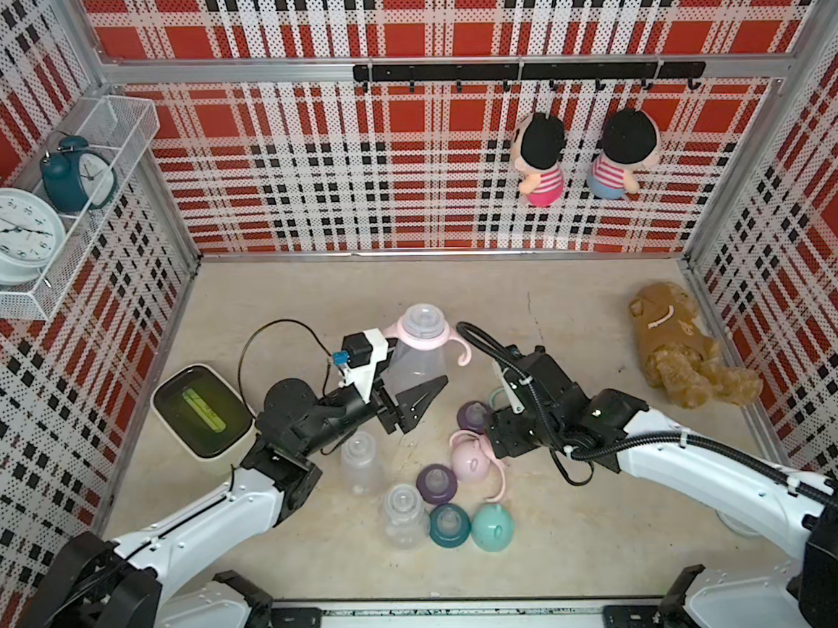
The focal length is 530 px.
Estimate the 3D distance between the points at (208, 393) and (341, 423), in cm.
39.6
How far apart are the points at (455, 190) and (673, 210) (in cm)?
49.3
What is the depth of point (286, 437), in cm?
58.6
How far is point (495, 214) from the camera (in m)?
1.233
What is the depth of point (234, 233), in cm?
124.2
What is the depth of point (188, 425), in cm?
89.9
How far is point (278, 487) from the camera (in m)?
0.597
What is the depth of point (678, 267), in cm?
122.0
